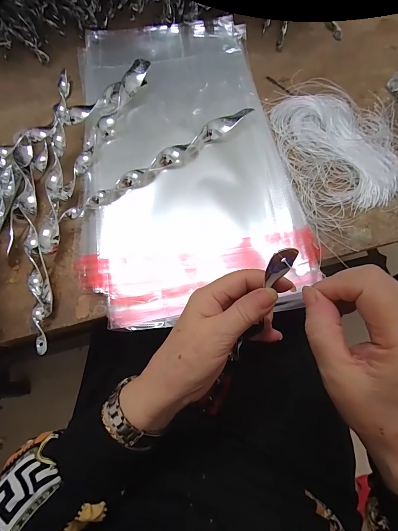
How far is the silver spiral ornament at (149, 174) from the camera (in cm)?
35.9
